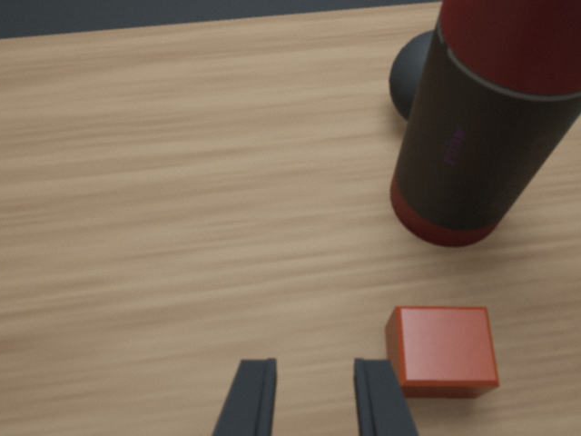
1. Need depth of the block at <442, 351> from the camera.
146 mm
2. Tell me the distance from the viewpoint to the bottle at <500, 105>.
121 mm
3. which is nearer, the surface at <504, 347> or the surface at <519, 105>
The surface at <519, 105>
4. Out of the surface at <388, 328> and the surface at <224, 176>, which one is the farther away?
The surface at <224, 176>
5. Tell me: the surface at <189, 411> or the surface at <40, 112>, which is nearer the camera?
The surface at <189, 411>
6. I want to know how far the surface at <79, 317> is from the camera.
182 mm
